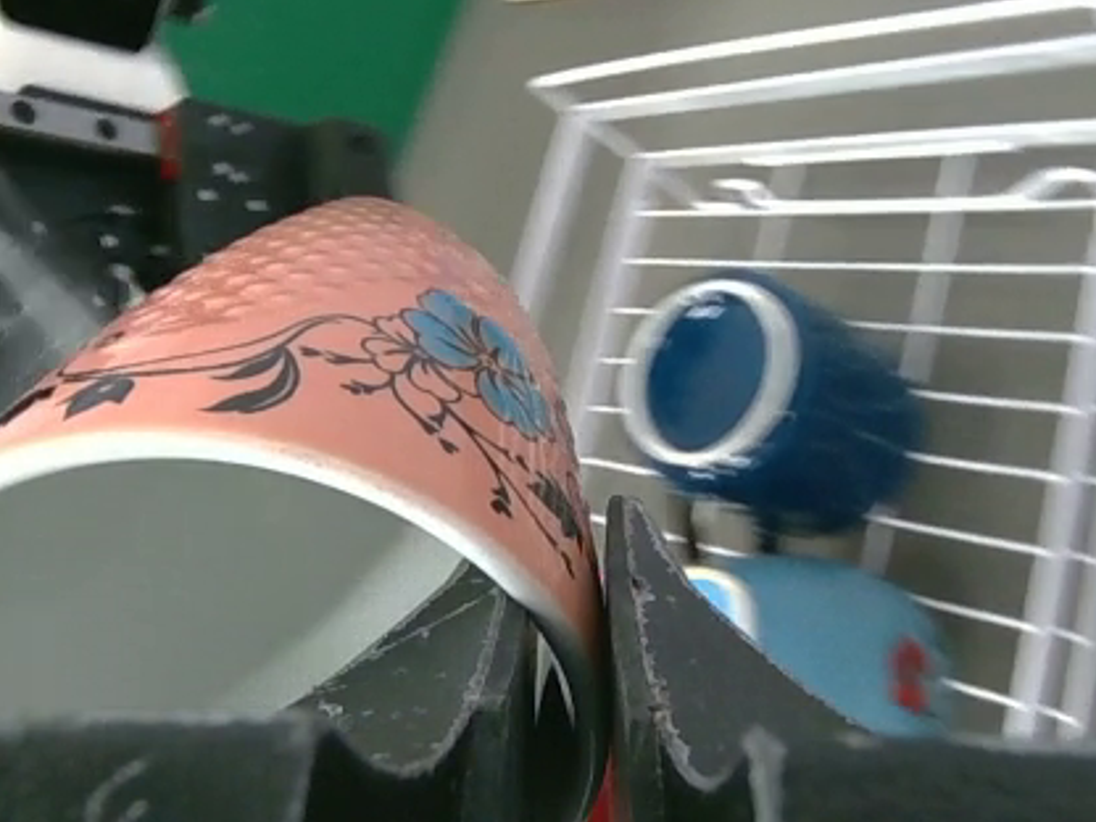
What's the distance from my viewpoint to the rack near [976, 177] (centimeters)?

roughly 46 centimeters

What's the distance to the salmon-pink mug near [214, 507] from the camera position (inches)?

roughly 6 inches

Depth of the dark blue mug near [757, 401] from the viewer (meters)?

roughly 0.35 meters

